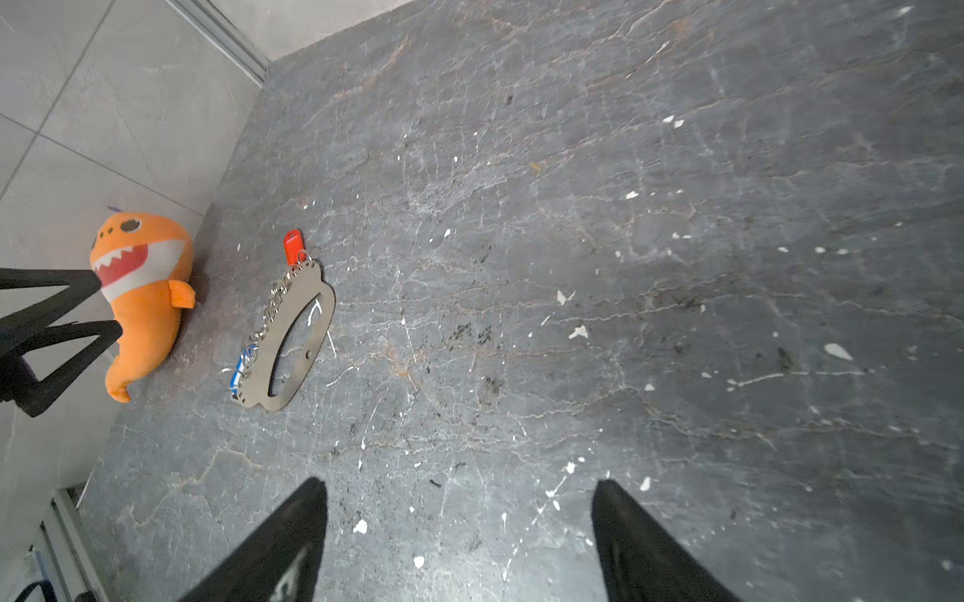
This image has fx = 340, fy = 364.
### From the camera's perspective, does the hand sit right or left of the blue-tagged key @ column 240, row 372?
right

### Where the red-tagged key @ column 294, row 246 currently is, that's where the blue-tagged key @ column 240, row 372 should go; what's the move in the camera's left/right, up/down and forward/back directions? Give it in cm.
4.8 cm to the right, 13.1 cm up and 2.0 cm forward

